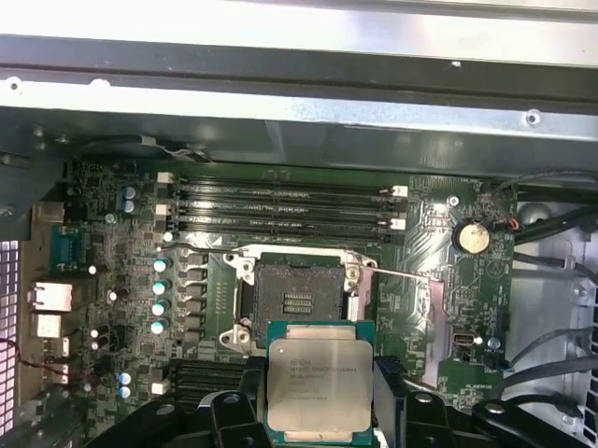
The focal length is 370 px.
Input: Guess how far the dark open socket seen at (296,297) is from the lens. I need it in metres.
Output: 0.248 m
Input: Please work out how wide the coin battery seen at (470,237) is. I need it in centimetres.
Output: 2.4 cm
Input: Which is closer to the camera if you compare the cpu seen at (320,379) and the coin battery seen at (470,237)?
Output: the cpu
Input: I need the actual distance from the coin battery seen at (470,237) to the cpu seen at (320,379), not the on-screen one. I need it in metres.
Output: 0.150 m
